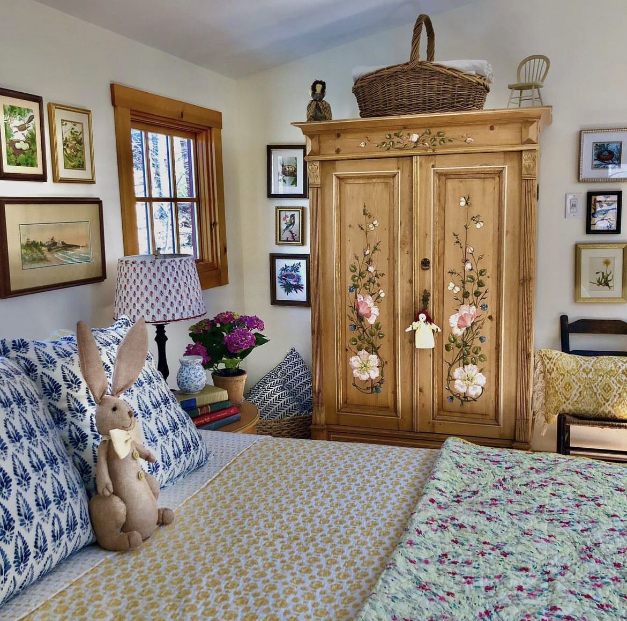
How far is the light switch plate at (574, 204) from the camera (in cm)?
346.9
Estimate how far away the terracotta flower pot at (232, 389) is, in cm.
280.3
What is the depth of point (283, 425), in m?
3.607
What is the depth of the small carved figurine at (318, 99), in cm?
319.3
